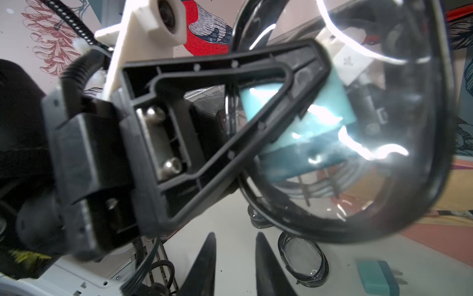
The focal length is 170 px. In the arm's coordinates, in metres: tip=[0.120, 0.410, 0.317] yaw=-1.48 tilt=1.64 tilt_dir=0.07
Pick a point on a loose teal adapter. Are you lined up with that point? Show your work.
Loose teal adapter: at (377, 278)
Spot straight below the gripper: (235, 240)
Error right in the image ≈ 0.155 m
Error up in the image ≈ 0.109 m (measured parallel to the ground, though from here the point appears below the landing spot)
Image right, in the arm's axes = (cos(yaw), sin(yaw)) = (cos(-1.48), sin(-1.48)) = (0.091, -0.996)
Image up, in the arm's axes = (-sin(yaw), cos(yaw)) = (0.996, 0.091)
Move = error right × image right + error up × image up = 0.155 × (0.091, -0.996) + 0.109 × (0.996, 0.091) = (0.123, -0.144) m
New position = tip + move = (0.120, 0.410) + (0.123, -0.144) = (0.243, 0.266) m
Distance to move = √(0.123² + (-0.144)²) = 0.189 m
Lined up (within 0.02 m)? 0.189 ≥ 0.02, so no
